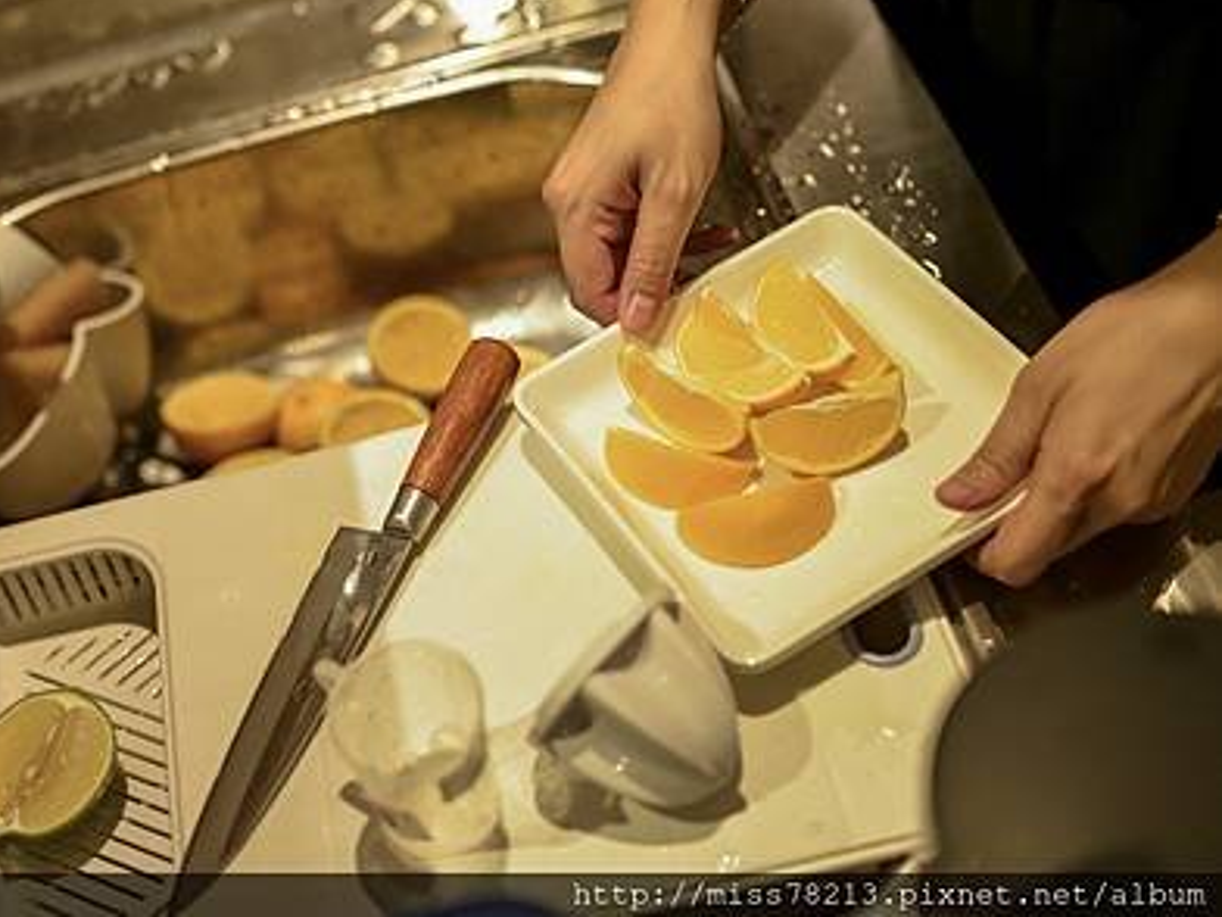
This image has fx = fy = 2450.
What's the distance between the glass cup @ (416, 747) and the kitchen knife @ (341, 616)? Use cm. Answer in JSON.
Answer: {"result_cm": 8.1}
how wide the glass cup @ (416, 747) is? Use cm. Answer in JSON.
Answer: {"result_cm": 5.3}
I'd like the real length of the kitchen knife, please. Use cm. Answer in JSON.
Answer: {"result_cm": 26.1}
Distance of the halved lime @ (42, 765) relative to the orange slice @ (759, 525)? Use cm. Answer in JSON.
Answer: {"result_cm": 30.4}
